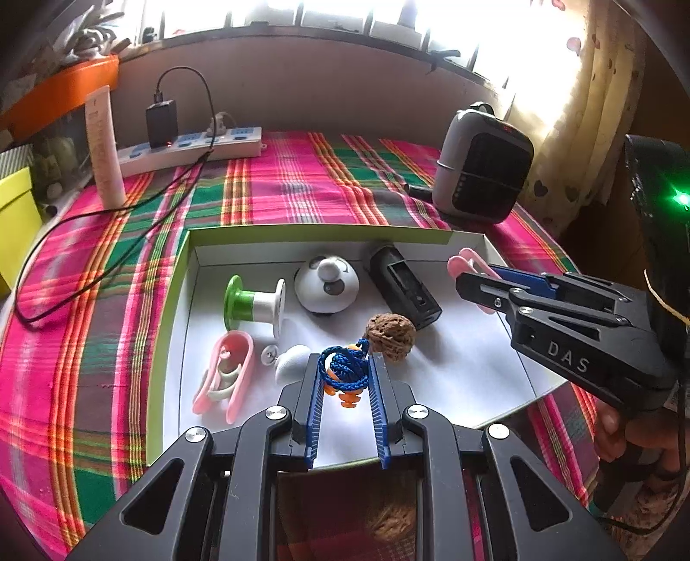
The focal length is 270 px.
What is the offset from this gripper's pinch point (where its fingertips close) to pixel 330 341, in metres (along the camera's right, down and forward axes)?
(-0.009, -0.006, 0.030)

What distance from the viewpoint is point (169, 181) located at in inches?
10.11

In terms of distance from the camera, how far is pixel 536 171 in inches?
21.91

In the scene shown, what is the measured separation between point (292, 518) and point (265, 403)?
6.4 centimetres

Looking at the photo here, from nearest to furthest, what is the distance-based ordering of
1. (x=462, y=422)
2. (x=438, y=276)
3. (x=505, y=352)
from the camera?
(x=462, y=422), (x=505, y=352), (x=438, y=276)

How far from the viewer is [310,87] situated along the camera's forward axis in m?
0.40

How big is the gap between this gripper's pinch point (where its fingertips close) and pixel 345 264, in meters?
0.07

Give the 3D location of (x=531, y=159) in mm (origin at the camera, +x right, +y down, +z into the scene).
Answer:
(220, -158, 227)

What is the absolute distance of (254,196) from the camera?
248 mm

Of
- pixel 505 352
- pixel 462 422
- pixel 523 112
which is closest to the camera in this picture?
pixel 462 422

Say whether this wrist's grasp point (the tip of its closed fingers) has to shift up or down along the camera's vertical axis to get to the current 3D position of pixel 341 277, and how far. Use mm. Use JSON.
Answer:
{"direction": "up", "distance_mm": 44}

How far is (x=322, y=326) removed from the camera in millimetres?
166

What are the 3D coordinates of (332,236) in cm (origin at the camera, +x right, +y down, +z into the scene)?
(-0.9, -4.0, 18.4)

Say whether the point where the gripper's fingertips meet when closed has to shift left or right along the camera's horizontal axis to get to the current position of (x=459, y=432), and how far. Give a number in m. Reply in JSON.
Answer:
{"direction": "right", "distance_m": 0.037}

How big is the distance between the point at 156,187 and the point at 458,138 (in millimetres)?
348

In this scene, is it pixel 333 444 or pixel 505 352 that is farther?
pixel 505 352

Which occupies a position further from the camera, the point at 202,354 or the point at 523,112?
the point at 523,112

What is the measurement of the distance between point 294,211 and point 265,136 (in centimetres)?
25.1

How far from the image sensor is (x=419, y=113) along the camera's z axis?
48.8 centimetres

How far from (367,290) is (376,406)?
0.368 ft

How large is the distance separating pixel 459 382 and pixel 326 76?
0.55 m

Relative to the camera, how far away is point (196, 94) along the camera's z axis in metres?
0.34

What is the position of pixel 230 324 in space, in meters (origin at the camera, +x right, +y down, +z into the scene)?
(-0.061, 0.017, 0.133)

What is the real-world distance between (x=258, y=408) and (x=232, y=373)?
0.95 inches

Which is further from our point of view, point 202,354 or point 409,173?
point 409,173

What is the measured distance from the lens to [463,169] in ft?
0.78

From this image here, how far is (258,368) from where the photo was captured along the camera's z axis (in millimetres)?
140
